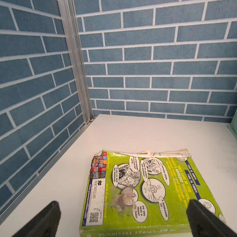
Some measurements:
the green cartoon book at x=143, y=189 L/R	Right.
